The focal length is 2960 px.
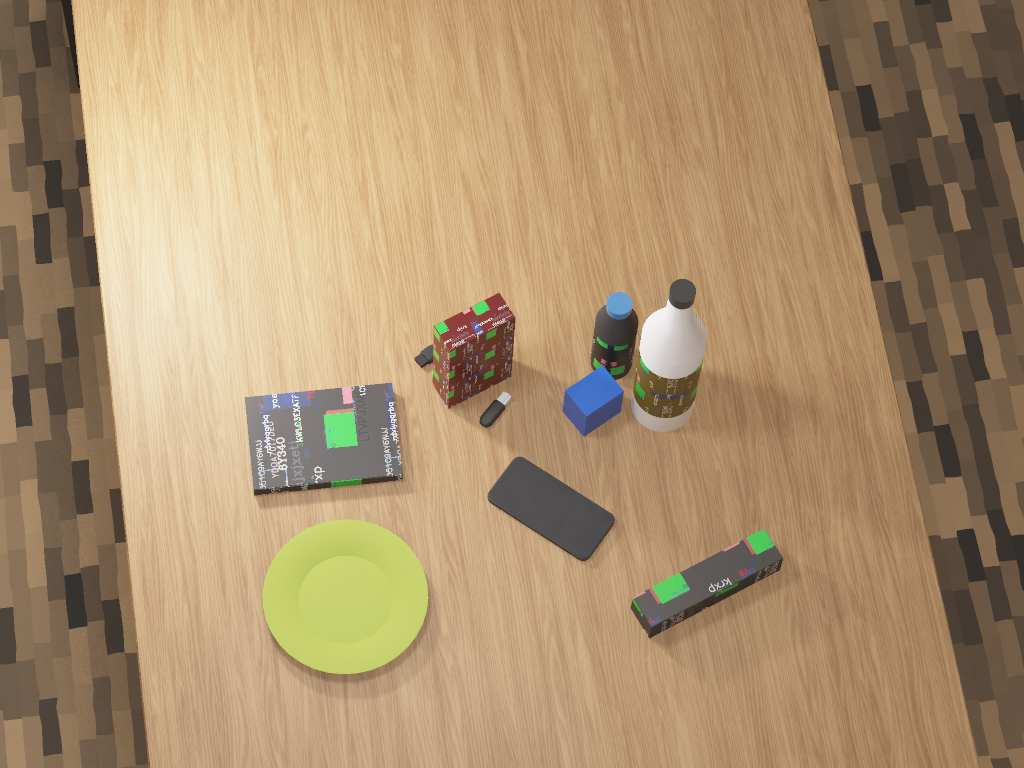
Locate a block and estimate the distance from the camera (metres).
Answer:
(593, 401), 3.524 metres

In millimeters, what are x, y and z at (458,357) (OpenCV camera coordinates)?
(-63, -31, 3462)

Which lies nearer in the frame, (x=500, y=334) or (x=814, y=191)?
(x=500, y=334)

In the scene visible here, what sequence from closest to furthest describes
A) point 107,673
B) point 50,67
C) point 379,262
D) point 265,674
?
point 265,674 → point 379,262 → point 107,673 → point 50,67

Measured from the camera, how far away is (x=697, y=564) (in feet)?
11.359

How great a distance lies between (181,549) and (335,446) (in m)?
0.221

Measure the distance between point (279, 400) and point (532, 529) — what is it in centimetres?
34.4

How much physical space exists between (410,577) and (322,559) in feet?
0.351

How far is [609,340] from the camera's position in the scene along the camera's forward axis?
11.505ft

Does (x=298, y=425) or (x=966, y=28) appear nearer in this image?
(x=298, y=425)

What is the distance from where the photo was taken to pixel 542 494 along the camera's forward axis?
11.568 ft

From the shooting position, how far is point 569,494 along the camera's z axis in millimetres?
3527

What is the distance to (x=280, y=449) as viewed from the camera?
3531 mm

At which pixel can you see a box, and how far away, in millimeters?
[706,583], 3452 millimeters

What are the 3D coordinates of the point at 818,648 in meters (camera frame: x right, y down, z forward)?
(0.359, 0.310, 3.463)

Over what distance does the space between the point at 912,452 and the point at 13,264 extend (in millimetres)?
1451

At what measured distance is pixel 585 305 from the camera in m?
3.645

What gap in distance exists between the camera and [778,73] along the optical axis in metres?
3.796

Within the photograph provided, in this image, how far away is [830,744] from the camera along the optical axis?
3.413m
